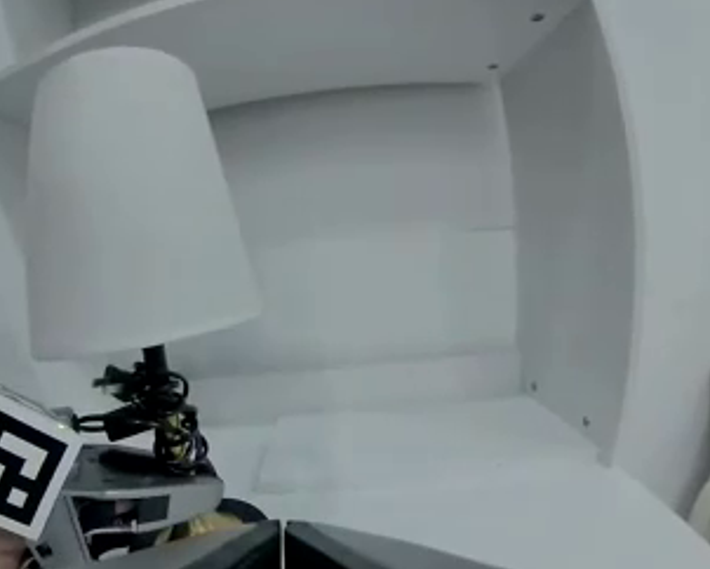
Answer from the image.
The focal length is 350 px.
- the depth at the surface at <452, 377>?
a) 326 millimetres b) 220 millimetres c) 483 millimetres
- c)
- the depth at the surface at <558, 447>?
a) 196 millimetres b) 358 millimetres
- b)
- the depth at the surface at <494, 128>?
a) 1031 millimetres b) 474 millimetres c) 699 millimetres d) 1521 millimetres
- b)
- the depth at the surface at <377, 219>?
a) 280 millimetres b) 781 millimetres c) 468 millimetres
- c)
